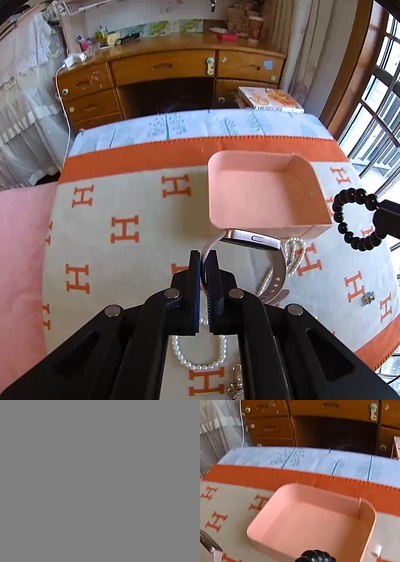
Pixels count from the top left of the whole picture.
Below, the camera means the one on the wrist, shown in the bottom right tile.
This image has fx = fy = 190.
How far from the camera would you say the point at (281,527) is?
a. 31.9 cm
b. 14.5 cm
a
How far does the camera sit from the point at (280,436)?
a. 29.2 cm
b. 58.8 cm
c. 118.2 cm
c
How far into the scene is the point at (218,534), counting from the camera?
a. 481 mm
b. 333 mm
b
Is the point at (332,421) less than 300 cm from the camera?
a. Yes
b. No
a
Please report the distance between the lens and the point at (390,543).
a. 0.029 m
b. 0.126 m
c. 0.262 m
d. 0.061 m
c
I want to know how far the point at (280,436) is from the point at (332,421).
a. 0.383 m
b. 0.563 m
a
